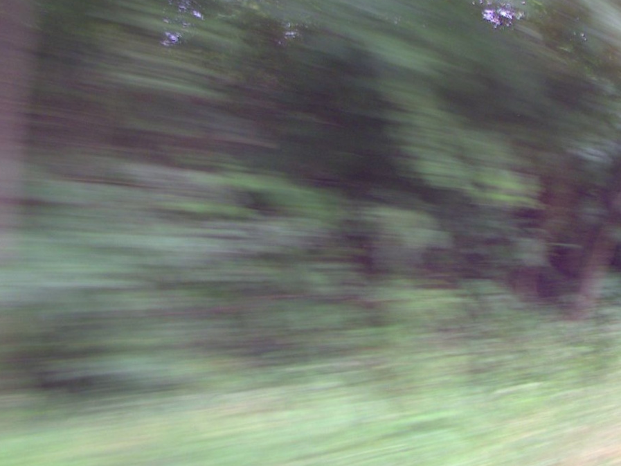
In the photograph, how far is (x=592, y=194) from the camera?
914 cm

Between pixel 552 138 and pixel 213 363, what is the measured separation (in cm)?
336

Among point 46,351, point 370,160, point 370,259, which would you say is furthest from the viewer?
point 370,259

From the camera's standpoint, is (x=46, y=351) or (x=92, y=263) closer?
(x=92, y=263)

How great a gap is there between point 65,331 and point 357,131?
3.58 meters

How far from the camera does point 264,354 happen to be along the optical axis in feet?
18.5

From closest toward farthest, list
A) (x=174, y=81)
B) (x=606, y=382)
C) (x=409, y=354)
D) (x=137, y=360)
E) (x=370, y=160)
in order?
(x=174, y=81) < (x=137, y=360) < (x=409, y=354) < (x=606, y=382) < (x=370, y=160)

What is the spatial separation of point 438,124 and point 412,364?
1.78m

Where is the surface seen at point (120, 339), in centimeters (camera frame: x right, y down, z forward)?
(-108, 59, 395)

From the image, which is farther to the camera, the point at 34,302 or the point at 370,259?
the point at 370,259

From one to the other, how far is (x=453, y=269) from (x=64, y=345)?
20.0 feet

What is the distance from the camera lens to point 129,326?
405 centimetres

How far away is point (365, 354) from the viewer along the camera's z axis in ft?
17.9

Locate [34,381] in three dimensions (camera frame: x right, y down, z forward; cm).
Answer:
(-170, 89, 433)

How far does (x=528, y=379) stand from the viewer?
6.19 metres

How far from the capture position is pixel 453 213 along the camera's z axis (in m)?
7.49

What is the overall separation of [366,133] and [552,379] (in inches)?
111

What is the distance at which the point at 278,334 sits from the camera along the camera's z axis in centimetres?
610

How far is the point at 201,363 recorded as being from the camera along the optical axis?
5047 mm

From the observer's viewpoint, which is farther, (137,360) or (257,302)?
(257,302)

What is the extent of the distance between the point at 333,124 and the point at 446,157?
2137 mm

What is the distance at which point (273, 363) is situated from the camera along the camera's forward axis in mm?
5545

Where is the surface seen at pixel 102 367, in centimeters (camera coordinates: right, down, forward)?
(-111, 70, 374)
